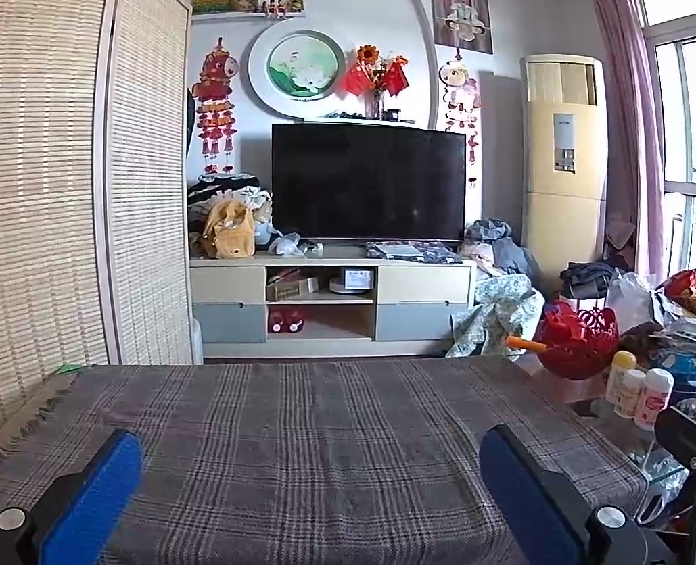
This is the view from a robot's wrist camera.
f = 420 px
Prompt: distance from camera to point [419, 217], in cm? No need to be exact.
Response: Approximately 227 centimeters

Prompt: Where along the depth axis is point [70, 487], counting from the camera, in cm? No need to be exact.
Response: Approximately 7 centimeters

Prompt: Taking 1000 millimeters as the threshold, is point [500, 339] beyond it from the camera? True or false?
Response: True

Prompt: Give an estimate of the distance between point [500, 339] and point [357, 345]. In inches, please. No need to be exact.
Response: Approximately 27 inches

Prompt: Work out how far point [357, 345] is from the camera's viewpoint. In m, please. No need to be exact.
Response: Approximately 1.94 meters

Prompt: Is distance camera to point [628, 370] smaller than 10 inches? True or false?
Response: False

